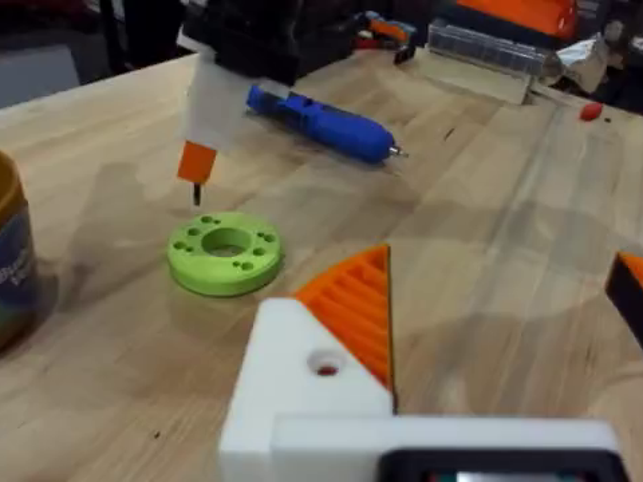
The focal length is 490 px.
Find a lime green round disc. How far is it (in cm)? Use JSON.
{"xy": [224, 249], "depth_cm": 41.4}
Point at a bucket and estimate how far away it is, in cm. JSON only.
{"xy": [0, 283], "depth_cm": 28.1}
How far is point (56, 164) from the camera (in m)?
0.478
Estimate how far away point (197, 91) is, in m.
0.288
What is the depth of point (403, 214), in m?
0.506
